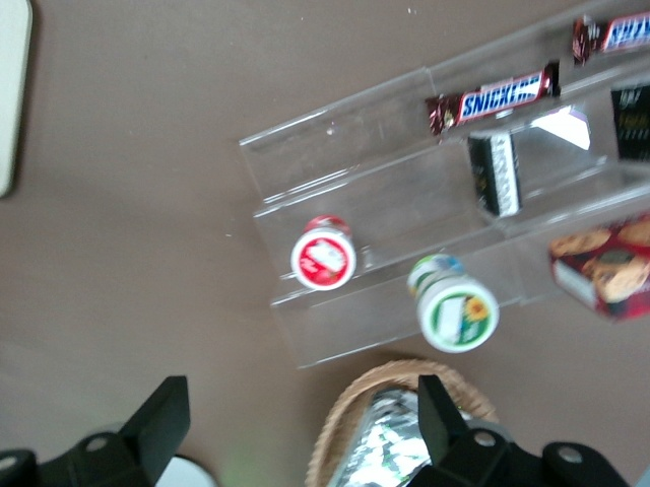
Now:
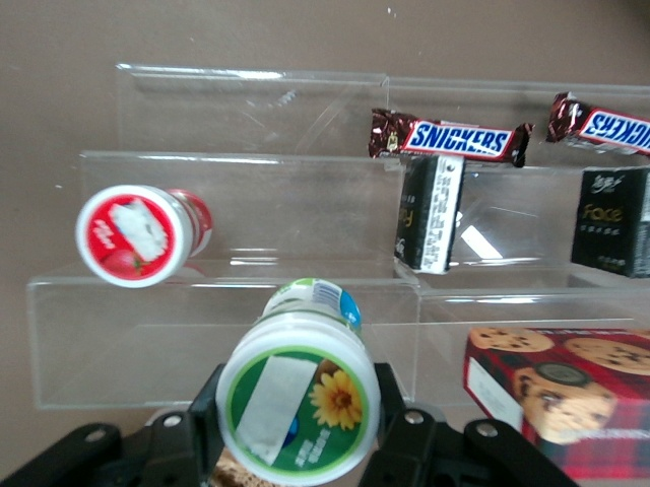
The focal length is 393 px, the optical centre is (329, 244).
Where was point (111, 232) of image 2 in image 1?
[312, 263]
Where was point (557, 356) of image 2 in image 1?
[611, 246]
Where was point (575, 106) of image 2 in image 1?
[592, 27]
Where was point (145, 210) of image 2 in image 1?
[326, 244]
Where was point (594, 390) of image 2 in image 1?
[637, 261]
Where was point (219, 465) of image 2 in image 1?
[400, 379]
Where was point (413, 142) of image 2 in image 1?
[465, 113]
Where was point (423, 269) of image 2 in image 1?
[503, 214]
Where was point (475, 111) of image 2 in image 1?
[508, 56]
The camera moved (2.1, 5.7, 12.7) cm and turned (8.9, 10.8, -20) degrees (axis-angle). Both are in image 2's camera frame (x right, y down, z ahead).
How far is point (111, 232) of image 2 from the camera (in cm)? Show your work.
In image 1: (312, 263)
Lens distortion: small
With the camera's turn undone = (312, 263) rotated by (-8.9, -10.8, 20) degrees = (220, 305)
Disparity in x = 220 - 111 = 109 px
Pixels from centre = 220 - 329 = -109 px
Depth = (focal length * move right - pixels from centre * move ahead) / disparity = (393 * 2.1 - (-109) * 12.7) / 109 = (825.3 - (-1384.3)) / 109 = 2209.6 / 109 = 20.3 cm
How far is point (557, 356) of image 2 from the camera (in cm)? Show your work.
In image 1: (611, 246)
Lens distortion: small
With the camera's turn undone = (611, 246) rotated by (-8.9, -10.8, 20) degrees = (493, 381)
Disparity in x = 493 - 557 = -64 px
Pixels from centre = 493 - 329 = 164 px
Depth = (focal length * move right - pixels from centre * move ahead) / disparity = (393 * 2.1 - 164 * 12.7) / (-64) = (825.3 - 2082.8) / (-64) = -1257.5 / (-64) = 19.6 cm
